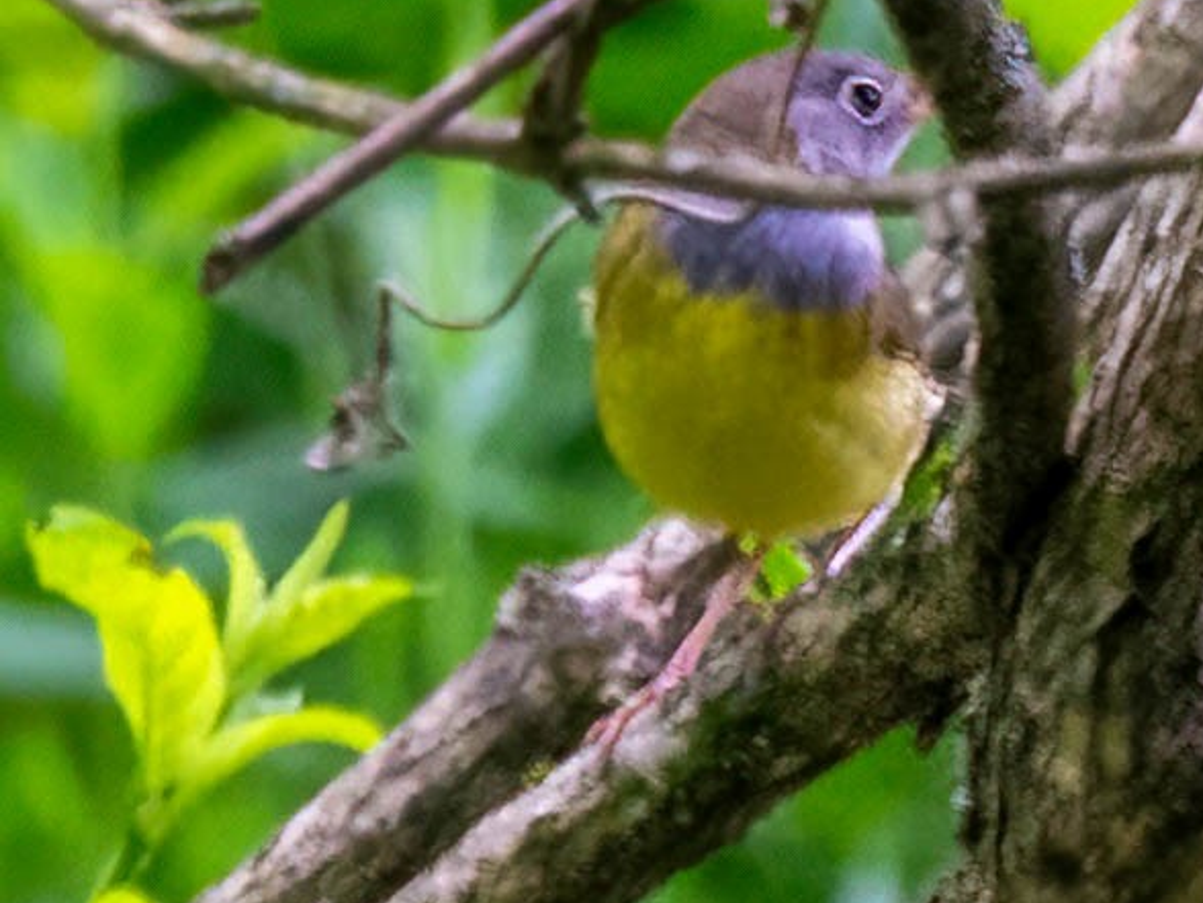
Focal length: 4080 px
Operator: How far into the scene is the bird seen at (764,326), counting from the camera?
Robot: 59.6 cm
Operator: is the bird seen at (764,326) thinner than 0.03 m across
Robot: no
